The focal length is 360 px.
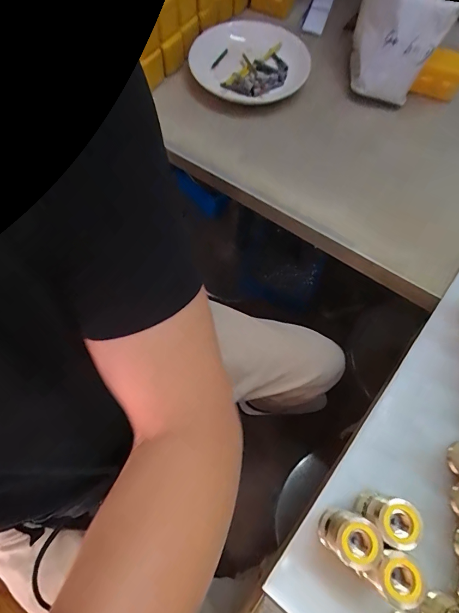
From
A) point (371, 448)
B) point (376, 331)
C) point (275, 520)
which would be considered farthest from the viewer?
point (376, 331)

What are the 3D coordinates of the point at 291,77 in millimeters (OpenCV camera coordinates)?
(103, -376, 602)

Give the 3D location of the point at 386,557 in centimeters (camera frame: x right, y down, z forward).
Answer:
(14.0, 22.4, 32.6)

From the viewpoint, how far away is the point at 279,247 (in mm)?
1309

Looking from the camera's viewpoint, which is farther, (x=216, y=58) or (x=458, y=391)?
(x=216, y=58)

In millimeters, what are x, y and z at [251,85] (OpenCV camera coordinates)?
(35, -364, 603)

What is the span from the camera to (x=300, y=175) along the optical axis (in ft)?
2.832

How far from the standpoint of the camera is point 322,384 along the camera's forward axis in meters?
0.677

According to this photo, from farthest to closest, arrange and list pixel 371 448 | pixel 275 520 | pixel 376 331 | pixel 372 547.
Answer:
pixel 376 331
pixel 275 520
pixel 371 448
pixel 372 547

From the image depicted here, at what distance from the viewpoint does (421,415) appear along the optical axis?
1.465 ft

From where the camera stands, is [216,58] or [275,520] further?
[275,520]

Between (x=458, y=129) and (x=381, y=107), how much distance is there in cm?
14.0

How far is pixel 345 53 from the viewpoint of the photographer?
62.6cm

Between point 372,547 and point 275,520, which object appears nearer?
point 372,547

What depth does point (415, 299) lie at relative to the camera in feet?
1.761

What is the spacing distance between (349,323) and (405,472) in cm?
84.3

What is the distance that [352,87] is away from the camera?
0.612 m

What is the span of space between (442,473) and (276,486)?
0.712 m

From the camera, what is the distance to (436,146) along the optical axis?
0.704 meters

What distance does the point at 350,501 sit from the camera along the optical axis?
410mm

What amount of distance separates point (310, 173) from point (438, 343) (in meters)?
0.510

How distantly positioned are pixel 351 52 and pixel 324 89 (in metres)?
0.080

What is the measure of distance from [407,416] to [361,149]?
1.590 ft
